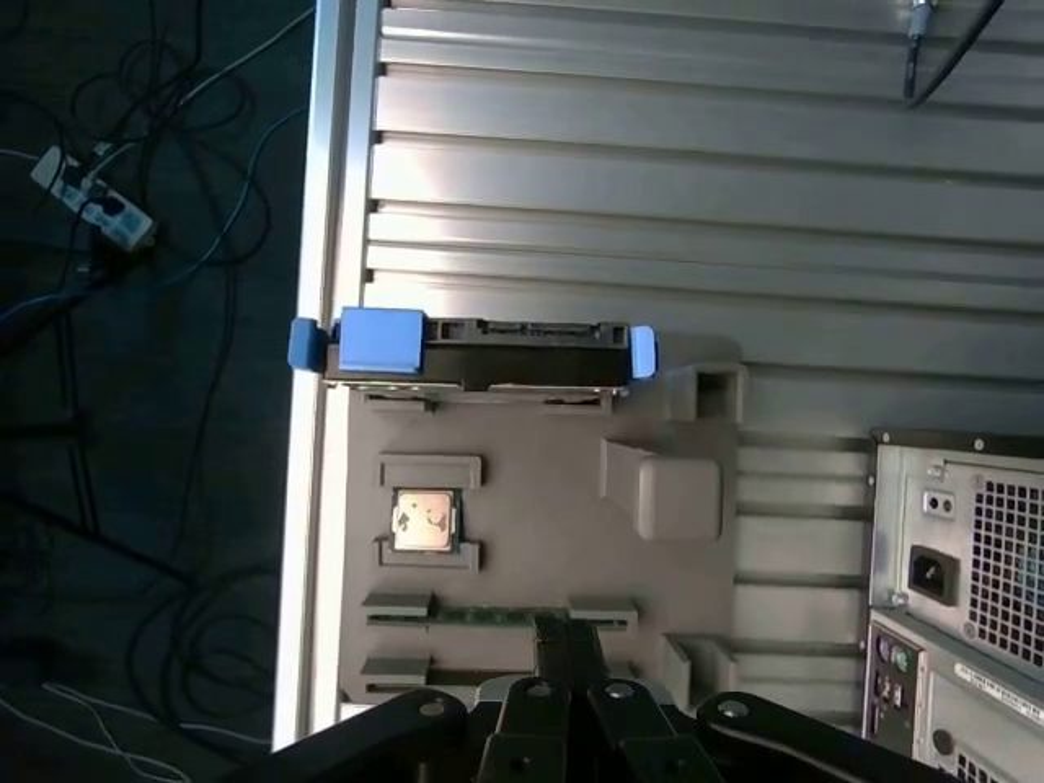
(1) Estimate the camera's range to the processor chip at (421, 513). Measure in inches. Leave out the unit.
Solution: 13.8
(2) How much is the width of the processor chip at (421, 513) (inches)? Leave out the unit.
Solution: 1.4
